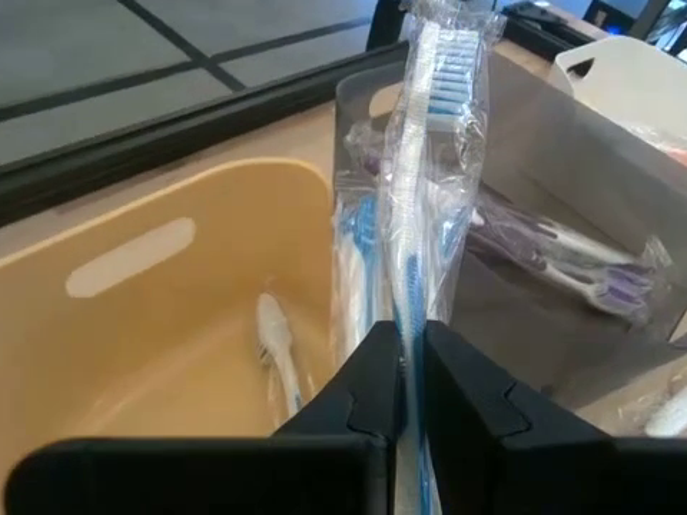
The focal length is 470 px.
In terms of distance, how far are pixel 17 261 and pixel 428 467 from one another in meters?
0.125

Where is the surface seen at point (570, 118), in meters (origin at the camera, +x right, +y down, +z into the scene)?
(0.138, -0.085, 0.274)

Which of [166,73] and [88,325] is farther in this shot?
[166,73]

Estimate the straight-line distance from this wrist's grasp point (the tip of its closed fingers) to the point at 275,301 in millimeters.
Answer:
118

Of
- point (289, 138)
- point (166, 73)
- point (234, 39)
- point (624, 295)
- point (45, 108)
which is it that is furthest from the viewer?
point (234, 39)

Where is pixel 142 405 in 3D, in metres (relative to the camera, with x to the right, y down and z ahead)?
(-0.079, 0.059, 0.187)

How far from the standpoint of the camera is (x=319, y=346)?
0.702 ft

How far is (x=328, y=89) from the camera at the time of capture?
36.2 cm

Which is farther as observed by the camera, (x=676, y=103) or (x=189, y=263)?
(x=676, y=103)

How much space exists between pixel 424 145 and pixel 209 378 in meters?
0.140

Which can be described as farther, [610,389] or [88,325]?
[610,389]

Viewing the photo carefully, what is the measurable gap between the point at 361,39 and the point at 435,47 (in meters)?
2.588

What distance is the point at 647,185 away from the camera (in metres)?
0.249

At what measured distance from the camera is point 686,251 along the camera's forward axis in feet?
0.761

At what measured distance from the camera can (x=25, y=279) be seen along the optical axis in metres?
0.140

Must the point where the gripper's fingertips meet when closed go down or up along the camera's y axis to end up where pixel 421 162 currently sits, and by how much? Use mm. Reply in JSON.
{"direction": "up", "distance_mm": 43}

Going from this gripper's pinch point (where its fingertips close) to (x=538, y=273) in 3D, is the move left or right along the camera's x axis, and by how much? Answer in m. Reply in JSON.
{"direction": "right", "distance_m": 0.089}

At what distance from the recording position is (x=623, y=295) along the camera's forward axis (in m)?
0.252

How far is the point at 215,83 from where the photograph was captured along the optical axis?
76.40 inches

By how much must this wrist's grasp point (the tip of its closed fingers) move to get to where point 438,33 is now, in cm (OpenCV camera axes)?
(0.8, -7.8, 1.0)

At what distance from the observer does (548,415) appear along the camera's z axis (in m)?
0.062

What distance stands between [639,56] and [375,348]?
38.6cm

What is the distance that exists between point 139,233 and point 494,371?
13.1 cm

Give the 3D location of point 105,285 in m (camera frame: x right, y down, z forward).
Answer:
(-0.081, 0.010, 0.162)

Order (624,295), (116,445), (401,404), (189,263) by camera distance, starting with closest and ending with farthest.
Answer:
(116,445)
(401,404)
(189,263)
(624,295)

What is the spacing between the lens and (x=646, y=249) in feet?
0.828

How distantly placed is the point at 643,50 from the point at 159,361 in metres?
0.402
